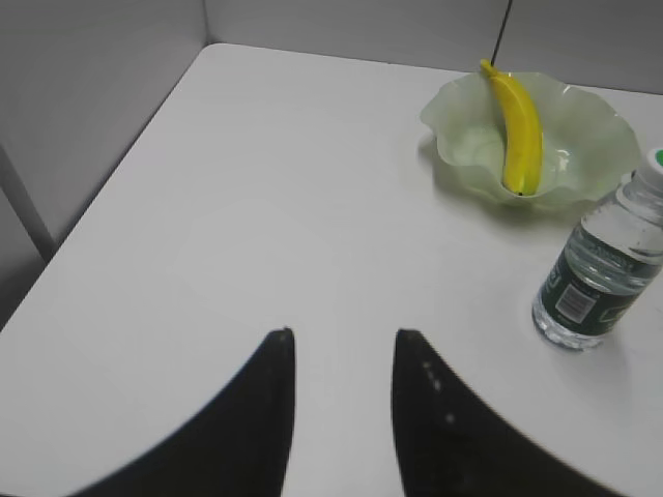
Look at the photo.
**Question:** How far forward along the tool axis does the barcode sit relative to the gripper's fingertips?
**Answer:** Approximately 8.8 in.

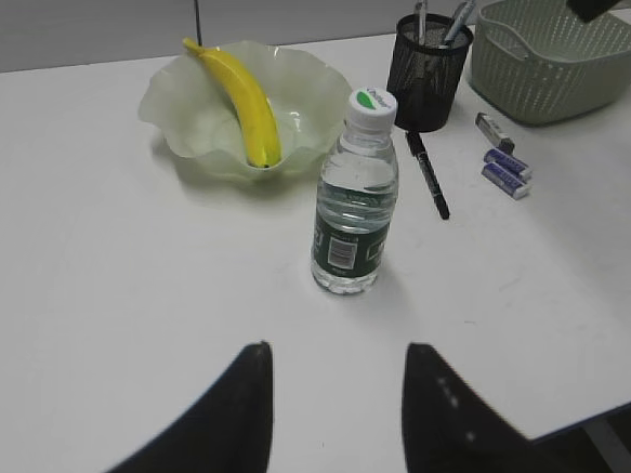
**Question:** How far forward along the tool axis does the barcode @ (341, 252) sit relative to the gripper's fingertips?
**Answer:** Approximately 10.6 in.

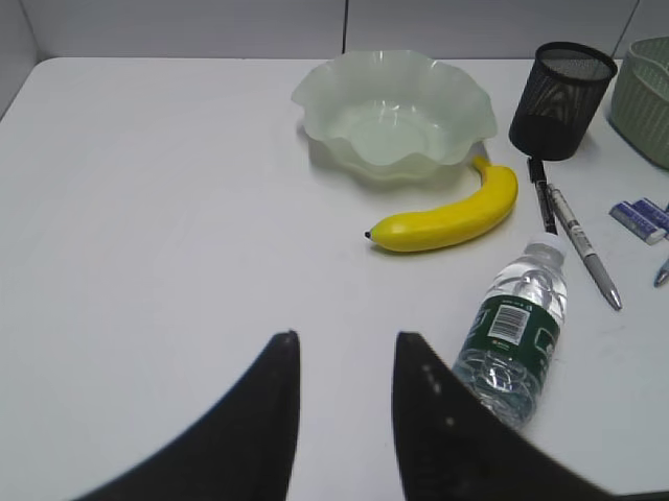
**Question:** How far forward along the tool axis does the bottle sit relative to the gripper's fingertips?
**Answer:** Approximately 7.3 in.

